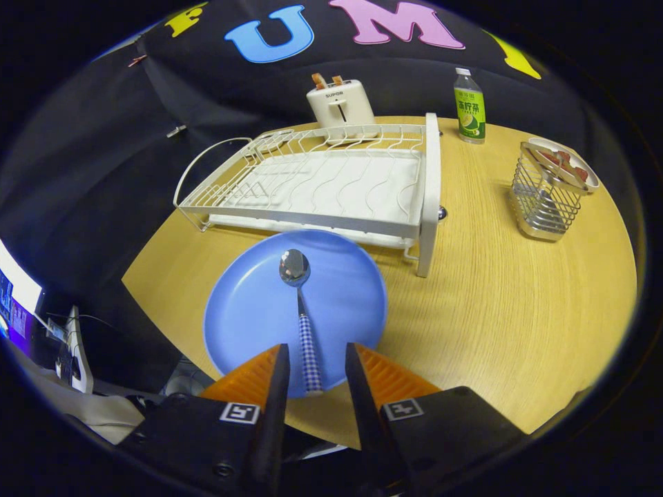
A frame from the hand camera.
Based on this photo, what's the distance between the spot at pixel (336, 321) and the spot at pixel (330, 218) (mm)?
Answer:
107 millimetres
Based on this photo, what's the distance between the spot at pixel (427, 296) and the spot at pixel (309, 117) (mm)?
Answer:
776 millimetres
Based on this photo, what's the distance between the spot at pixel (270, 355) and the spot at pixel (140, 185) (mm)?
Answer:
930 millimetres
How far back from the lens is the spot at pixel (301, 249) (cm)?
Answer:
25.7 centimetres
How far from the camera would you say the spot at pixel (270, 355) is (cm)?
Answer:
12.0 centimetres
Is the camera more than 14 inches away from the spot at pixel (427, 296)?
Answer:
No
